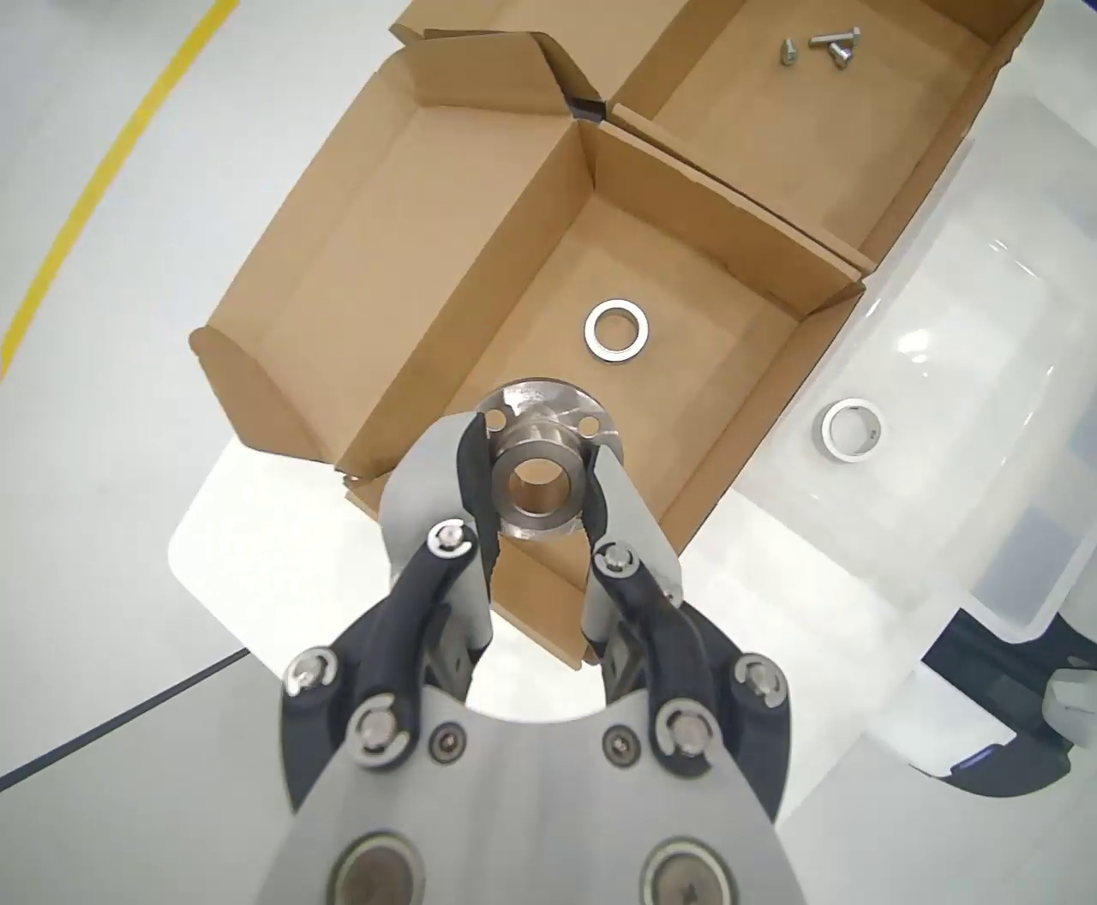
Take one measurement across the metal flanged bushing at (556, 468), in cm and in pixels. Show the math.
Physical size ≈ 4.9 cm
Opposite edges: (541, 380), (567, 533)
Size in the image = √((567 - 541)² + (533 - 380)²) = 155 px
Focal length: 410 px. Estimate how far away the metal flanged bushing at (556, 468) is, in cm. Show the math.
Depth = focal length × physical size / size in the image = 410 × 4.9 / 155 = 13.0 cm
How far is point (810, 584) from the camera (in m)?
0.318
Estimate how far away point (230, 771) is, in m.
0.490
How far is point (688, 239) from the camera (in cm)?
32.4
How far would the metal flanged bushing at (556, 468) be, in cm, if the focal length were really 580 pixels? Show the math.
Depth = focal length × physical size / size in the image = 580 × 4.9 / 155 = 18.3 cm
